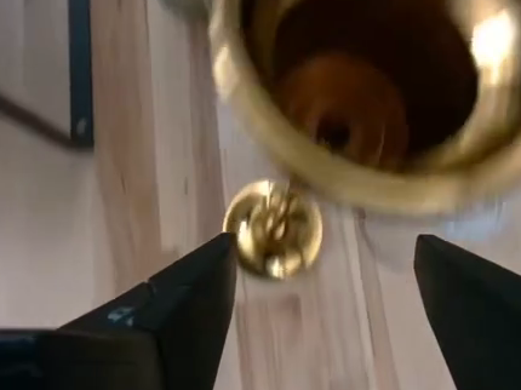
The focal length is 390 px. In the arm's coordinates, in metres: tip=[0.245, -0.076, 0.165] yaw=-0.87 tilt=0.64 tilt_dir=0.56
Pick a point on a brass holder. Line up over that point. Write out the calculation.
Brass holder: pixel (272, 216)
Spot straight below the gripper: (278, 292)
Gap right in the image ≈ -0.007 m
Gap up in the image ≈ 0.060 m
Image right, in the arm's axes = (cos(yaw), sin(yaw)) = (cos(-0.87), sin(-0.87)) = (0.645, -0.764)
Image up, in the arm's axes = (-sin(yaw), cos(yaw)) = (0.764, 0.645)
Move = gap right × image right + gap up × image up = -0.007 × (0.645, -0.764) + 0.060 × (0.764, 0.645) = (0.041, 0.044) m
Goal = tip + move = (0.245, -0.076) + (0.041, 0.044) = (0.286, -0.032) m
Distance to move = √(0.041² + 0.044²) = 0.060 m
Lined up before the move (within 0.02 m)? 0.060 ≥ 0.02, so no
